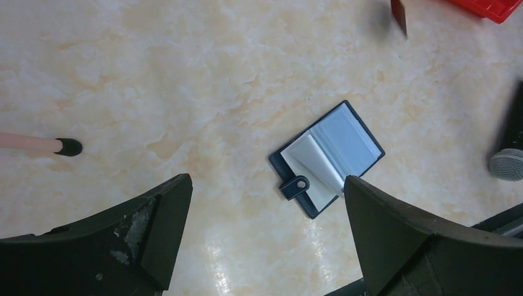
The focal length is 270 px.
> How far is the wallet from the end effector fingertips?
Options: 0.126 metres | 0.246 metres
0.246 metres
